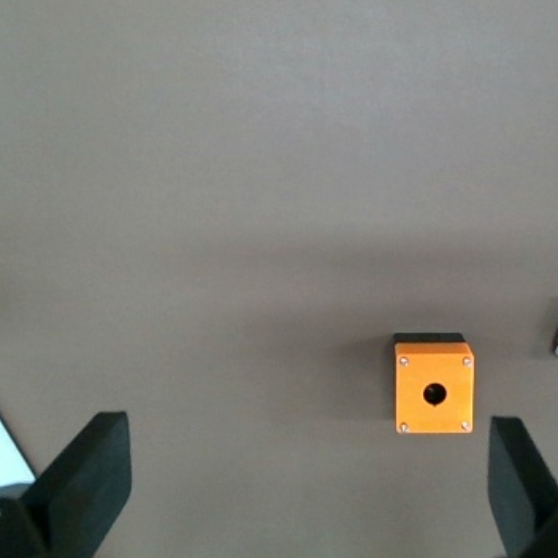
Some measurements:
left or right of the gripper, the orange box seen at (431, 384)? Pretty sure it's right.
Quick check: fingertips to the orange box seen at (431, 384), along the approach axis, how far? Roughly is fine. Looks like 0.41 m.
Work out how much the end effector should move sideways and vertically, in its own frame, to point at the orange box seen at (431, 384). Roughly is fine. The gripper should go 0.09 m to the right and 0.16 m down.
